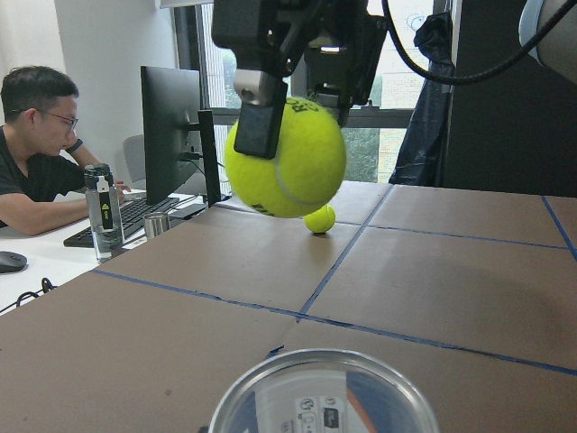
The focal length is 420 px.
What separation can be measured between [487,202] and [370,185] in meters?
0.335

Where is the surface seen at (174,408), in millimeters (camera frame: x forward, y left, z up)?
(431, 118, -195)

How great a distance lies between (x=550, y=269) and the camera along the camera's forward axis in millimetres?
719

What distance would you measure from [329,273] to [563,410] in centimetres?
37.8

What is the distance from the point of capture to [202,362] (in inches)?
19.73

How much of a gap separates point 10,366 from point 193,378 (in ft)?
0.745

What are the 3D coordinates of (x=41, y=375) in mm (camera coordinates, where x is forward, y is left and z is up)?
(482, 286, -181)

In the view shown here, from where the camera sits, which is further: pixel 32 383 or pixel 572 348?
pixel 572 348

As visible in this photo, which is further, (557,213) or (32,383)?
(557,213)

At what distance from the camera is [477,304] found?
614 millimetres

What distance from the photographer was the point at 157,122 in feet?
3.242

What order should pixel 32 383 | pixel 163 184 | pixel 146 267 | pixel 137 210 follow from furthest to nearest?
1. pixel 137 210
2. pixel 163 184
3. pixel 146 267
4. pixel 32 383

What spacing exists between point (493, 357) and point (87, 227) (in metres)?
1.108

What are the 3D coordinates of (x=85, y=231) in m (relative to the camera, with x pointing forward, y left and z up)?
(1.178, 0.572, -0.035)

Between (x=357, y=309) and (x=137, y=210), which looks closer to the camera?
(x=357, y=309)

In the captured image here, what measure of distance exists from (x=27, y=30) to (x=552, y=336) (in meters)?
2.459

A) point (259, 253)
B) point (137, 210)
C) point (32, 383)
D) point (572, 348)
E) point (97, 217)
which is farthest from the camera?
point (137, 210)

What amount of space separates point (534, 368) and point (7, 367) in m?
0.615

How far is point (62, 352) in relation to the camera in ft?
1.718

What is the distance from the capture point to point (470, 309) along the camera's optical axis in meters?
0.601

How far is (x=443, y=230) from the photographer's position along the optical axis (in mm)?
906

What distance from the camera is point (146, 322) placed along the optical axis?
1.919 feet

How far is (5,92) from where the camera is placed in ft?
4.251
